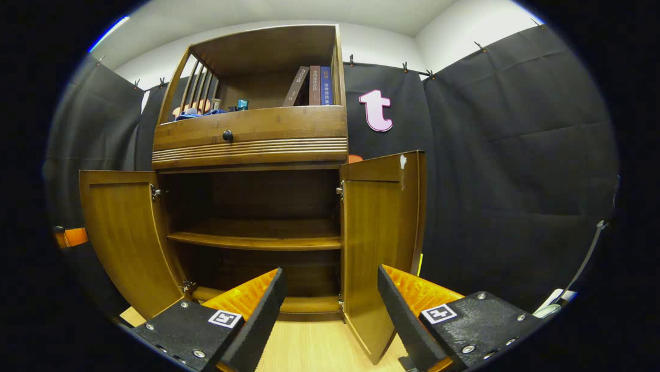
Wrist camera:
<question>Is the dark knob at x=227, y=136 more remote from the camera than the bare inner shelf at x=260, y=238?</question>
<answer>no</answer>
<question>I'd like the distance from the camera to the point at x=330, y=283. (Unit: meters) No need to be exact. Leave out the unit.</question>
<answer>0.70</answer>
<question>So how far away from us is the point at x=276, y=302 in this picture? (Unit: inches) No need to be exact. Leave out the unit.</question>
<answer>4</answer>
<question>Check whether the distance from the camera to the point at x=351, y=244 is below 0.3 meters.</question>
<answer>no</answer>
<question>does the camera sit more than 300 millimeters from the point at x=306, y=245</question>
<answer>yes</answer>
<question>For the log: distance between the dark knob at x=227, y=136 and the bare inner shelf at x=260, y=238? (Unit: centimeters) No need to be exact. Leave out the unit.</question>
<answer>34</answer>
